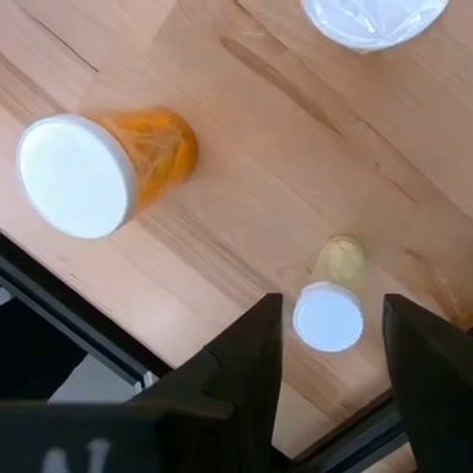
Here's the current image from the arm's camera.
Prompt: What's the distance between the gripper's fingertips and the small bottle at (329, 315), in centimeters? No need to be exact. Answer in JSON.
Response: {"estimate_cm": 5}

